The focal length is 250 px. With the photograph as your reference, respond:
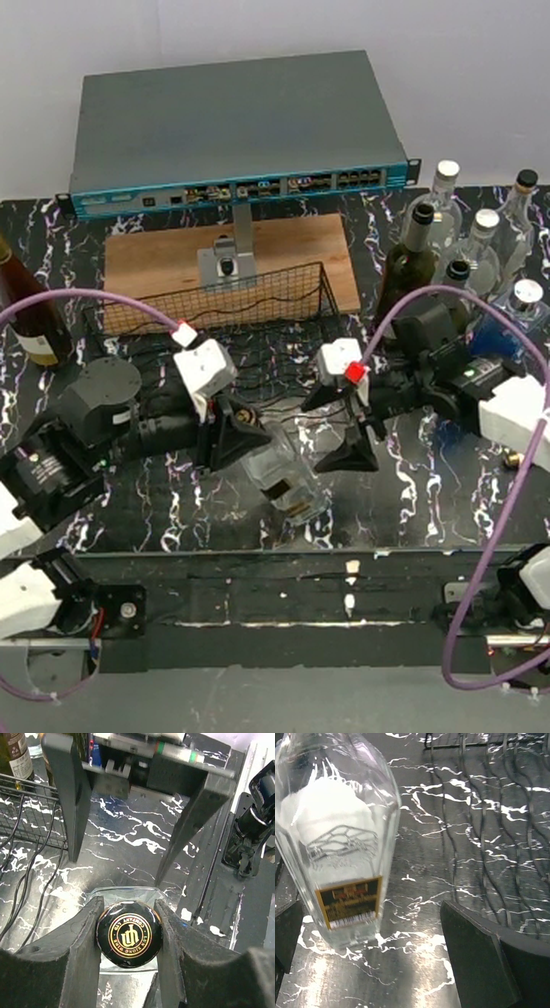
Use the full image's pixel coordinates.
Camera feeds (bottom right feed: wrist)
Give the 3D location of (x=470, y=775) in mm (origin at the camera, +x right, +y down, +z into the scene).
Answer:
(82, -137, 375)

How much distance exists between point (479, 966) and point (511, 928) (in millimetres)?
229

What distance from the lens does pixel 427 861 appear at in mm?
324

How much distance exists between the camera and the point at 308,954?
27.0 cm

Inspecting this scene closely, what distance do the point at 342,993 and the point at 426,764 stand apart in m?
0.327

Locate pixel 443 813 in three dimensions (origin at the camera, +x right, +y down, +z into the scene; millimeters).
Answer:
(40, -77, 349)

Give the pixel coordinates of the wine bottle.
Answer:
(332, 830)

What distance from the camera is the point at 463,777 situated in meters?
0.372

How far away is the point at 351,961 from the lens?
0.896ft

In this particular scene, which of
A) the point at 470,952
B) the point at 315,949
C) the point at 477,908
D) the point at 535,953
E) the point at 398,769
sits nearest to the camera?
the point at 535,953

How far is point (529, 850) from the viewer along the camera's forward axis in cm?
34.4

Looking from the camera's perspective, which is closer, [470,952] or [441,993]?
[470,952]

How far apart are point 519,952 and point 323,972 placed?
24.8 centimetres

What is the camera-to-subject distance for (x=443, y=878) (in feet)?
1.046

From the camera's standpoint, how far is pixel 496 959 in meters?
0.087

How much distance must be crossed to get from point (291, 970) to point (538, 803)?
385 mm

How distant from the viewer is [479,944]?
9.9cm
